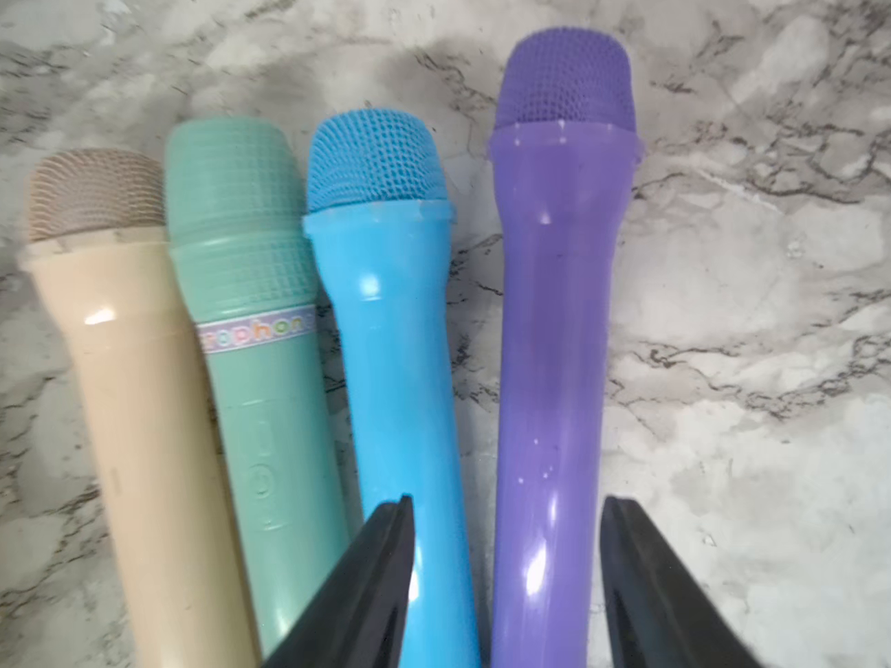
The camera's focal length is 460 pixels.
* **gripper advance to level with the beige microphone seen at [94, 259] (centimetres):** 6.7
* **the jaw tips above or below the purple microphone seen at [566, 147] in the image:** below
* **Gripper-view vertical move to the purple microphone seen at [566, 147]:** up
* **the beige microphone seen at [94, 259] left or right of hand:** left
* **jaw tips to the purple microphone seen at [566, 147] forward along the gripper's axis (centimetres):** 6.8
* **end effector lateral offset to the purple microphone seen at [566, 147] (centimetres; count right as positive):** 1.9
